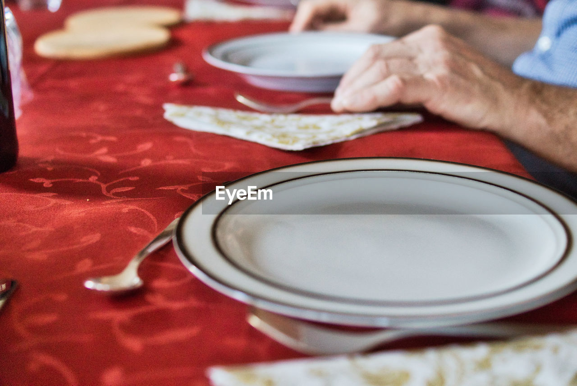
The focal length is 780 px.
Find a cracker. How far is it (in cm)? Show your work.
Location: (101, 41)
Edges: (34, 47), (169, 35)
Span in the image = √((169 − 34)² + (47 − 35)²) = 136 px
Physical span ≈ 17.7 cm
Distance from the camera = focal length × physical span / span in the image = 780 × 17.7 / 136 = 101.5 cm
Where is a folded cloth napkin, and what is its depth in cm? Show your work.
Location: (286, 126)
Edges: (166, 117), (420, 121)
Span in the image = √((420 − 166)² + (121 − 117)²) = 254 px
Physical span ≈ 22.7 cm
Distance from the camera = focal length × physical span / span in the image = 780 × 22.7 / 254 = 69.7 cm
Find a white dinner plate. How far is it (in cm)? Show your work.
Location: (292, 58)
Edges: (208, 61), (391, 39)
Span in the image = √((391 − 208)² + (61 − 39)²) = 184 px
Physical span ≈ 21.8 cm
Distance from the camera = focal length × physical span / span in the image = 780 × 21.8 / 184 = 92.4 cm
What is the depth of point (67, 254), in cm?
51.0
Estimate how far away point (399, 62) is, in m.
0.76
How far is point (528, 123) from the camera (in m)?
0.77
